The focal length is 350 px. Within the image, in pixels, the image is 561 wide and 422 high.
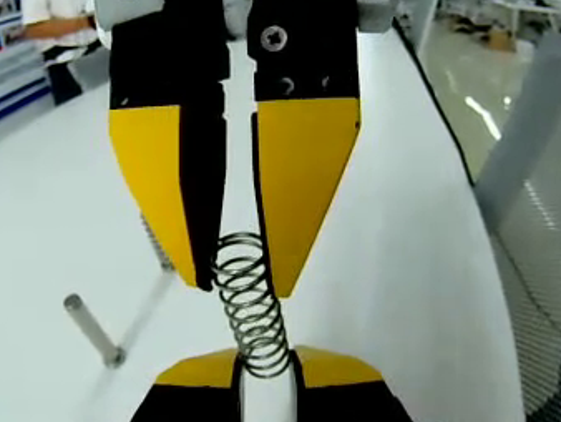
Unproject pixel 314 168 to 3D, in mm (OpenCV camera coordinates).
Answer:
(7, -8, 68)

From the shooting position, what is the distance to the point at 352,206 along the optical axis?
1.004 feet

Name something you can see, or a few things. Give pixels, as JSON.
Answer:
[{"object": "spring", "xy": [254, 306]}]

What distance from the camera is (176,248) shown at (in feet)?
0.269

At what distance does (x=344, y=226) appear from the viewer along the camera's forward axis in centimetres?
28.6

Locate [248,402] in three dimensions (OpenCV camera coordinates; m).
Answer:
(-0.016, 0.105, 0.171)

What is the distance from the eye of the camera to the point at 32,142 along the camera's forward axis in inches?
27.72

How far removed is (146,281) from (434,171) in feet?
0.944

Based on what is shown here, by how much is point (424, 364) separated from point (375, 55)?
2.747 ft

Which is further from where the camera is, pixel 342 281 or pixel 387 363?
pixel 342 281

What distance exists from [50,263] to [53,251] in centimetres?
2.1

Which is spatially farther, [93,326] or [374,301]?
[374,301]

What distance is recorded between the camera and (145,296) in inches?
9.72

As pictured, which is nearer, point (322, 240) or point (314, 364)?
point (314, 364)

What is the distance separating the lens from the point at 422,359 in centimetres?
17.6

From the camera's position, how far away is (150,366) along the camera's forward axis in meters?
0.195

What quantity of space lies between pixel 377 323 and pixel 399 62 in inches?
27.97

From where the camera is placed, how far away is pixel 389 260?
24.7 cm
